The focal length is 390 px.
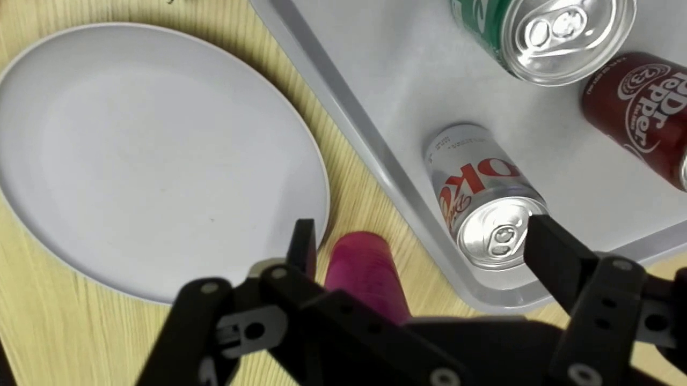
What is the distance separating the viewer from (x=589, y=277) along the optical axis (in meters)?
0.123

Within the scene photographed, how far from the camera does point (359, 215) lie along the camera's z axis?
0.348m

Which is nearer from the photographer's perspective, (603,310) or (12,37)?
(603,310)

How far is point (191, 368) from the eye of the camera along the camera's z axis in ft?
0.269

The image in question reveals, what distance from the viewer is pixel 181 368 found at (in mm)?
82

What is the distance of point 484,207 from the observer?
22.2cm

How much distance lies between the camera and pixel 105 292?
0.401 metres

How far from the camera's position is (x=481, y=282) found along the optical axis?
1.272 feet

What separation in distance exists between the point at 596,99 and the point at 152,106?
0.319 m

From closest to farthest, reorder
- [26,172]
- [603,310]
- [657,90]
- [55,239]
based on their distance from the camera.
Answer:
[603,310] → [657,90] → [26,172] → [55,239]

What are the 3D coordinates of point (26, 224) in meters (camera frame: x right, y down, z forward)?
(-0.271, 0.026, 0.334)

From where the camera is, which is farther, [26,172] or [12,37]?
[26,172]

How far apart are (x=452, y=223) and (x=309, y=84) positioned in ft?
0.427

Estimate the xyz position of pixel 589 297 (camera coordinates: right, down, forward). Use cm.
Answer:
(6.0, 2.6, 9.6)

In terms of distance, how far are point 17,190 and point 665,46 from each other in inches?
19.62

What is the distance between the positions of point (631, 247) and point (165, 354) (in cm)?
40.5

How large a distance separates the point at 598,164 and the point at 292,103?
24.7 centimetres

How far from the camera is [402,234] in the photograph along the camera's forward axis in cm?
35.8

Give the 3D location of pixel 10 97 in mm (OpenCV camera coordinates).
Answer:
(-243, -70, 285)

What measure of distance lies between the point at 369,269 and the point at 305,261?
17.8 cm

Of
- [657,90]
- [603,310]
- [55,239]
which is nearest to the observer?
[603,310]

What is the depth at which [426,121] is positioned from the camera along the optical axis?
0.298 metres

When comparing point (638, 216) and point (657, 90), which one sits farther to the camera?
point (638, 216)
